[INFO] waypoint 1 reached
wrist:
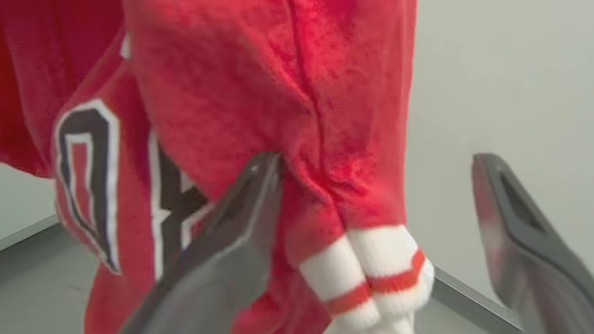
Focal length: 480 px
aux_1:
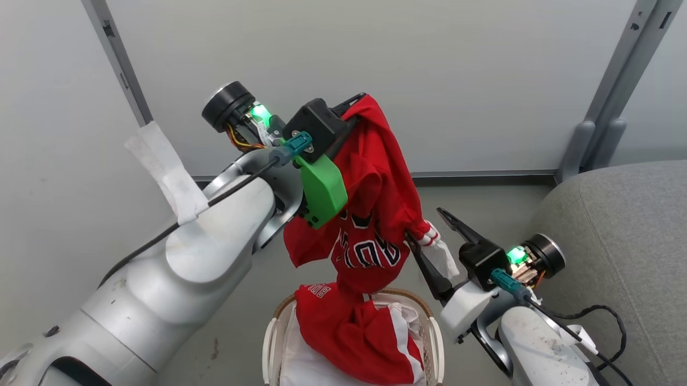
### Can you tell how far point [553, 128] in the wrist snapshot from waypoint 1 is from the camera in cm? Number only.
55.3

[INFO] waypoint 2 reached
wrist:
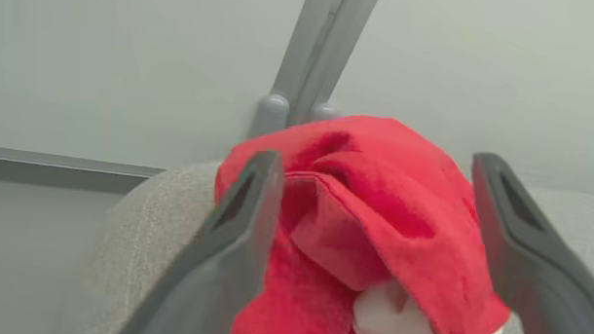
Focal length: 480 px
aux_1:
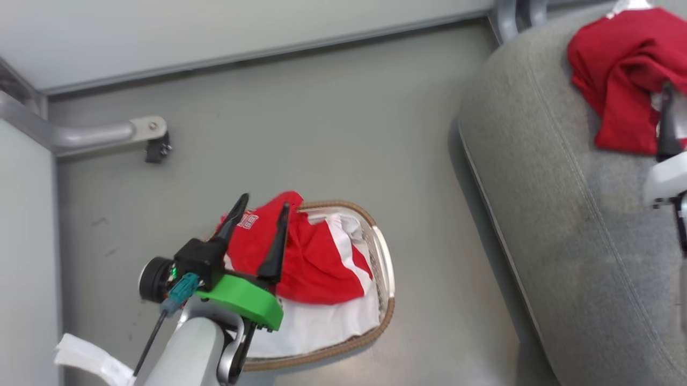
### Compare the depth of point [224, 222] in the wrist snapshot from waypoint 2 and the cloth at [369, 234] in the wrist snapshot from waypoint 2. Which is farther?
cloth at [369, 234] in the wrist snapshot from waypoint 2

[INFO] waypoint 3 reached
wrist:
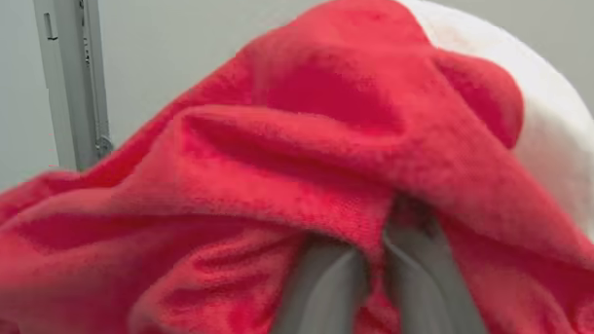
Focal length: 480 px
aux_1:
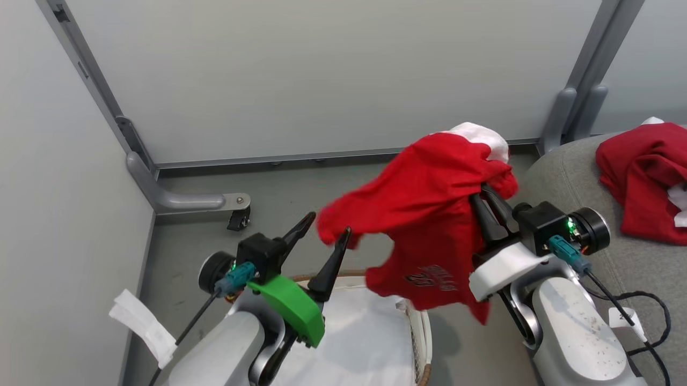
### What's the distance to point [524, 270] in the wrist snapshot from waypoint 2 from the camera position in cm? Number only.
7.6

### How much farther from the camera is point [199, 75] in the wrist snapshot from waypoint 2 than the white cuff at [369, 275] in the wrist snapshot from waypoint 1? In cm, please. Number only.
48.7

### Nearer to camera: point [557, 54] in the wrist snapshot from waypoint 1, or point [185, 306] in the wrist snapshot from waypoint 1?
point [185, 306] in the wrist snapshot from waypoint 1

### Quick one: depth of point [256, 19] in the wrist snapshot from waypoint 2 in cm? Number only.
55.5

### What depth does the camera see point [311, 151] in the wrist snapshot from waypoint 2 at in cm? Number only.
20.5

